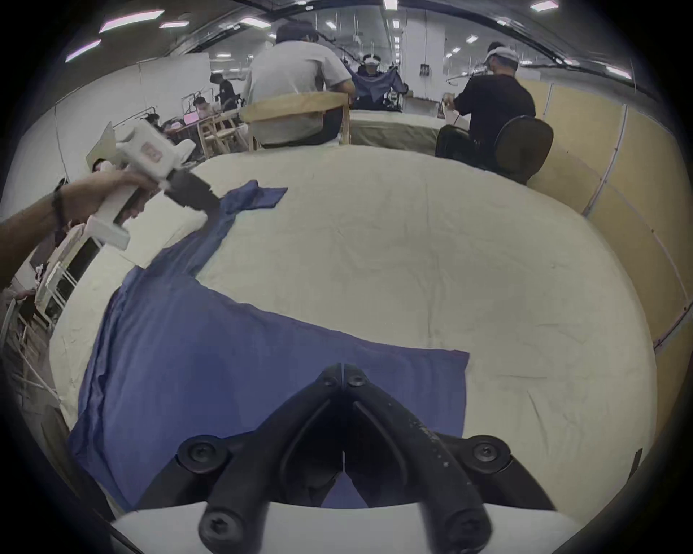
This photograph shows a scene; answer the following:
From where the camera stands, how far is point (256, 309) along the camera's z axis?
0.225m

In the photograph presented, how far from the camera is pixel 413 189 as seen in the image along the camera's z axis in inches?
16.42

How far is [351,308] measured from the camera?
22.7 cm

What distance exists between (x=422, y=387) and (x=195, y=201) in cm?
41.6

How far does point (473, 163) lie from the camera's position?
0.933 metres

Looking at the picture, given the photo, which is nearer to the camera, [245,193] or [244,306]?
[244,306]

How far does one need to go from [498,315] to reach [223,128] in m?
3.707

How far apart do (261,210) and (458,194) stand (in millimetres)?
443

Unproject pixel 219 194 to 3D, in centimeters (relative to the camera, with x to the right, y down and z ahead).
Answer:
(-33.3, -21.7, 44.3)

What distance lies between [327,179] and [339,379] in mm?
461

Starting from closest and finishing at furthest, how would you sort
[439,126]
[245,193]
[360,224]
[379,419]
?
[379,419]
[360,224]
[245,193]
[439,126]

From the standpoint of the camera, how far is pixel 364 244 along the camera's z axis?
11.64 inches

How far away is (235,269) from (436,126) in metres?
1.740

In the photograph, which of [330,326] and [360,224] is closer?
[330,326]

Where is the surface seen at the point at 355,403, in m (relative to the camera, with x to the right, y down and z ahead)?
(0.004, 0.053, 0.075)

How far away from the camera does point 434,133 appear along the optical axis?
4.010 feet

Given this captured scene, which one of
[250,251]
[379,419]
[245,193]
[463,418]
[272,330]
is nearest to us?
[379,419]

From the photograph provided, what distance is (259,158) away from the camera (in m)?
0.628

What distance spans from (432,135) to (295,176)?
1.377 meters

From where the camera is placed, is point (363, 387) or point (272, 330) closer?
point (363, 387)

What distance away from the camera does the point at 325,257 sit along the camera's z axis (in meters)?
0.278

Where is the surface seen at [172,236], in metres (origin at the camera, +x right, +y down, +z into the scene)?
(-0.384, -0.091, 0.339)

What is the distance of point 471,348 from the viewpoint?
0.188 m
